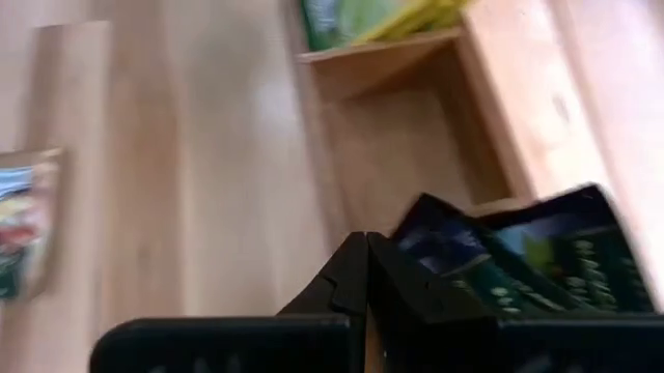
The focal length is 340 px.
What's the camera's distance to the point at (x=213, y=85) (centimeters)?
19 cm

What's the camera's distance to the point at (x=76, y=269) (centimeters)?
17 cm

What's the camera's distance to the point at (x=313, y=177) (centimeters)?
18 cm

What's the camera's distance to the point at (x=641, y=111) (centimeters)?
18 cm

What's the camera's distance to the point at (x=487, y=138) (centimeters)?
13 cm

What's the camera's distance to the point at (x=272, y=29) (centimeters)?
20 cm

